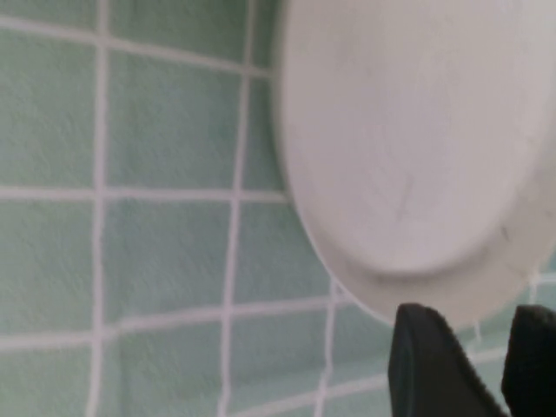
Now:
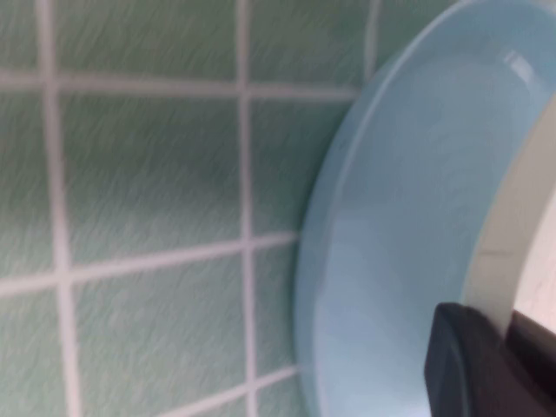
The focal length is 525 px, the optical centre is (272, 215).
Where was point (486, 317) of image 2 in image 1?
on the gripper
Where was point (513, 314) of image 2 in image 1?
on the gripper
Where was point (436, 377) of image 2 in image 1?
on the gripper
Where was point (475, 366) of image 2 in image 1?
on the gripper
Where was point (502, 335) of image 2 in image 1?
on the gripper
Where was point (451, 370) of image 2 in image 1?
on the gripper
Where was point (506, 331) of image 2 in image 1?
on the gripper
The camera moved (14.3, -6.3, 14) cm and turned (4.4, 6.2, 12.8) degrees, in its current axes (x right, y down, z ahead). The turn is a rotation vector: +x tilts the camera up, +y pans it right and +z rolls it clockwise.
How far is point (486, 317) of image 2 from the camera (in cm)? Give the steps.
Match in image 1: it moves with the camera, so can't triangulate
Estimated depth ≈ 10.5 cm
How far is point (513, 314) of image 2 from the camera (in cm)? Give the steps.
Match in image 1: it moves with the camera, so can't triangulate
Estimated depth ≈ 10.6 cm
